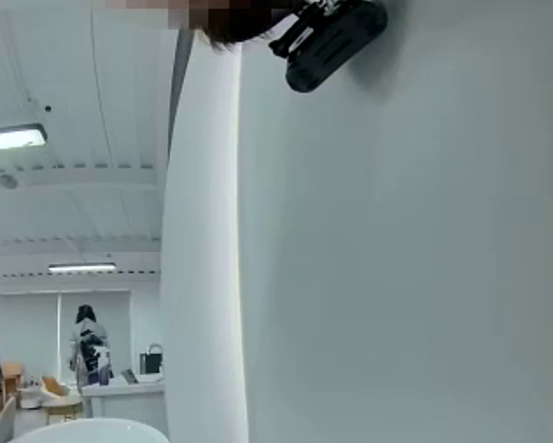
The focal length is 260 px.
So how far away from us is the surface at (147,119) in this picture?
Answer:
~2.13 m
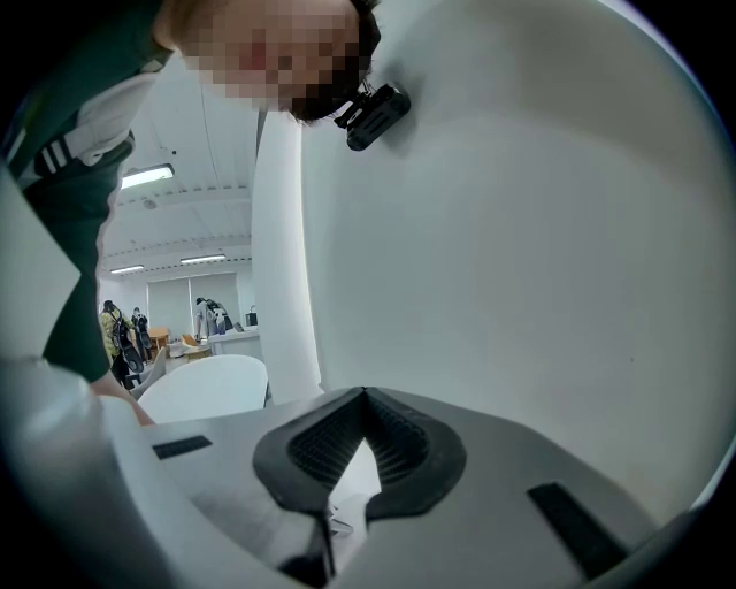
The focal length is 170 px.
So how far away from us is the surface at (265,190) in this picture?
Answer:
~0.53 m
